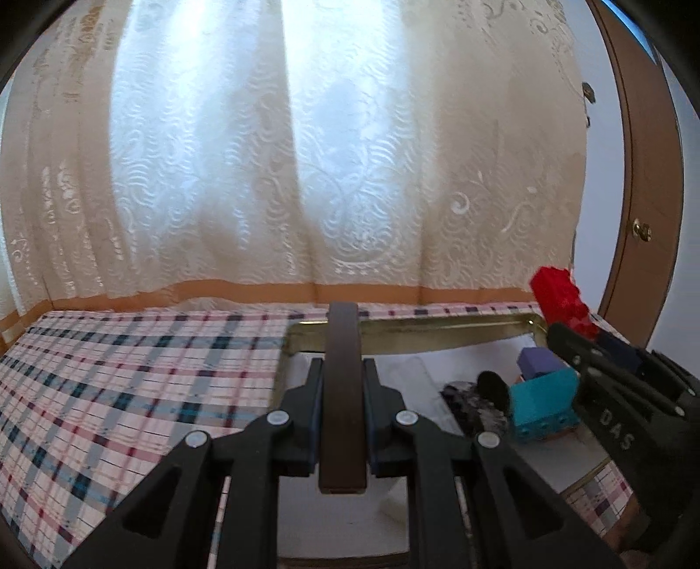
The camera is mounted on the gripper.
What is the depth separation between the dark brown bar at [343, 394] and the spot at [374, 114], the farther of the two?
Close to 0.149 m.
Which is closer: the spot at [400, 165], the spot at [162, 427]?
The spot at [162, 427] is nearer.
Less than 0.2 m between the lens and the spot at [176, 104]? Reply YES or NO.
NO
Given the spot at [458, 416] and the spot at [216, 171], return the one farther from the camera.
The spot at [216, 171] is more distant.
If you stretched a string from the spot at [162, 427] straight to the dark brown bar at [343, 394], how long would it be?
Best guess: 0.190 m.
Is the spot at [413, 420] less than 0.2 m out from the lens? Reply YES or NO.
YES
